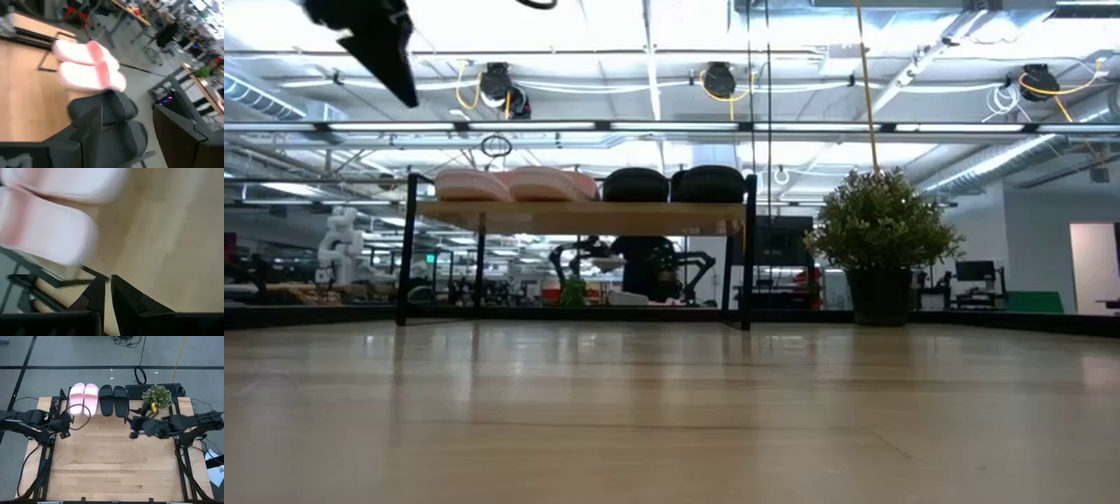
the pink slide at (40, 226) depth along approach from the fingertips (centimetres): 13.1
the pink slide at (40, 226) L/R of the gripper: left
